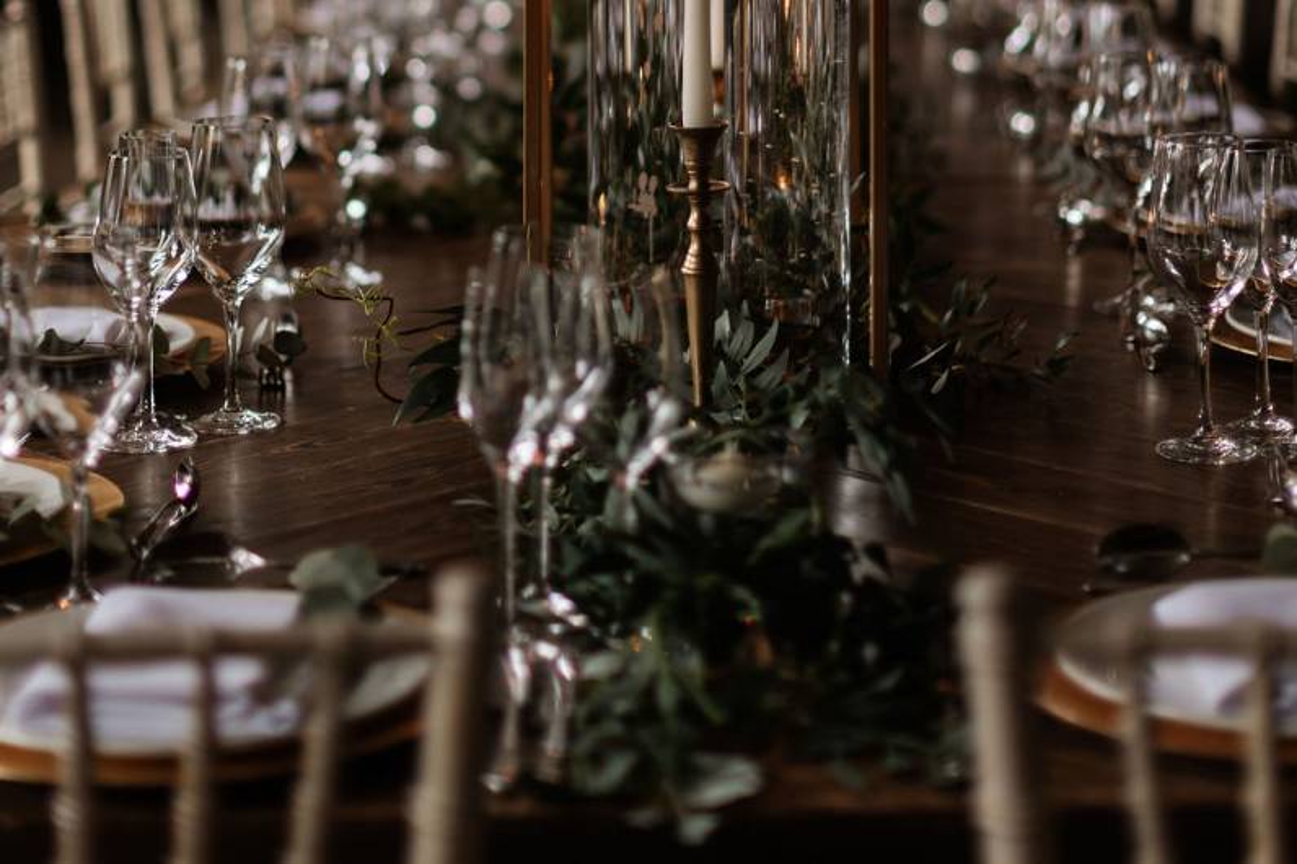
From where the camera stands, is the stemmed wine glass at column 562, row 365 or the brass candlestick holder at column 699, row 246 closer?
the stemmed wine glass
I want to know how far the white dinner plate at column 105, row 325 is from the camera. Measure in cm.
210.9 centimeters
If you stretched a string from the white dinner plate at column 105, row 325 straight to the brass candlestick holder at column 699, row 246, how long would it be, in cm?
50.6 centimeters
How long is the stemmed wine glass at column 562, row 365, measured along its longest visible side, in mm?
254 millimeters
